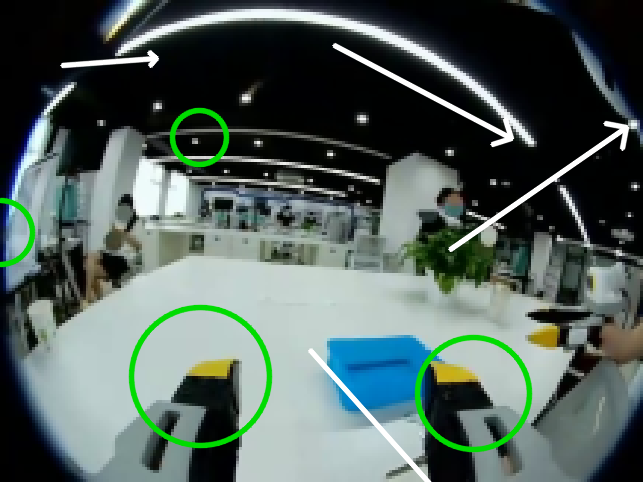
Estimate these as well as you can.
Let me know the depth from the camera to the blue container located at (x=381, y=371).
~0.33 meters.
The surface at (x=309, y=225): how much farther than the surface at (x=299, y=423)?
~4.97 meters.
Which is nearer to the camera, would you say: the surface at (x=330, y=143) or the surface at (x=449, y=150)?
The surface at (x=449, y=150).
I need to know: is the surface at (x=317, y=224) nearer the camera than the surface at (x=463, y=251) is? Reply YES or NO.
NO.
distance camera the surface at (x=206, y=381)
~0.07 meters.
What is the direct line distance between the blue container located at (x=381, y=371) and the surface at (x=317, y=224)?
~5.05 meters.
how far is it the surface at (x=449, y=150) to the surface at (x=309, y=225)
~3.60 meters.
